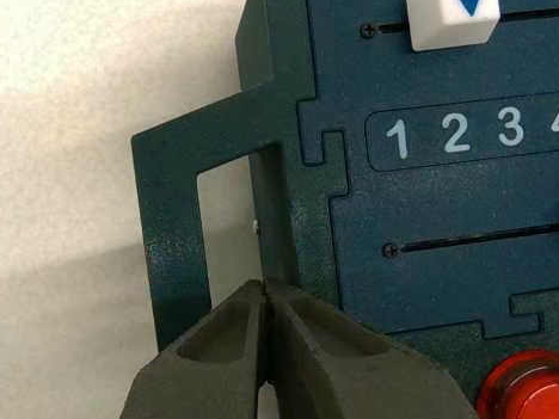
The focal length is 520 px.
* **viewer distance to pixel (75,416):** 205 millimeters
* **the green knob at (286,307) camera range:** not in view
